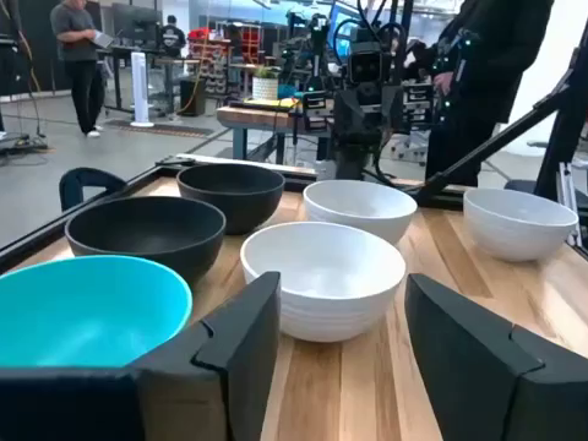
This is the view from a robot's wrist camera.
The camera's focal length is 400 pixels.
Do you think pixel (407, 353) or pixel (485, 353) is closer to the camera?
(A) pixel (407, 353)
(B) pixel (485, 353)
B
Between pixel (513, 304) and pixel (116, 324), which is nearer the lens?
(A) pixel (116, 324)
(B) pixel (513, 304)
A
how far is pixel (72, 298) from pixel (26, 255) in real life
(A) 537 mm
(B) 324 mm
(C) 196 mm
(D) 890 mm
C
